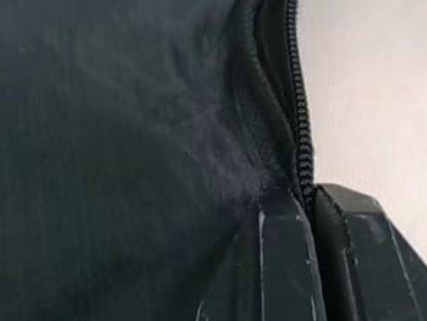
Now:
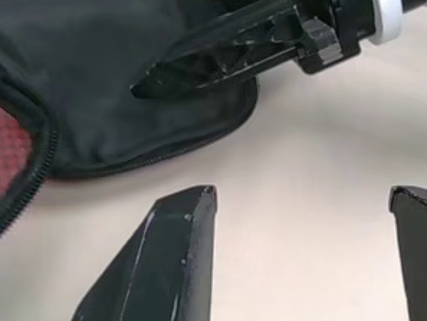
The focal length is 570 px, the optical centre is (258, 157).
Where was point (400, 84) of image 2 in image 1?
out of view
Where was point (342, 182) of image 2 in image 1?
out of view
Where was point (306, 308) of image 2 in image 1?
out of view
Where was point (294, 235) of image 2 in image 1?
out of view
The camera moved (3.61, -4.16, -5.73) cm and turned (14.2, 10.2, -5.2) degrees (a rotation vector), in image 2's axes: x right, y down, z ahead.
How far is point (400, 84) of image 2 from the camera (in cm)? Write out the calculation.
Same point in image 1: out of view, so can't triangulate
Estimated depth ≈ 34.7 cm
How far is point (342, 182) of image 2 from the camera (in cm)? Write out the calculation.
Same point in image 1: out of view, so can't triangulate
Estimated depth ≈ 27.3 cm
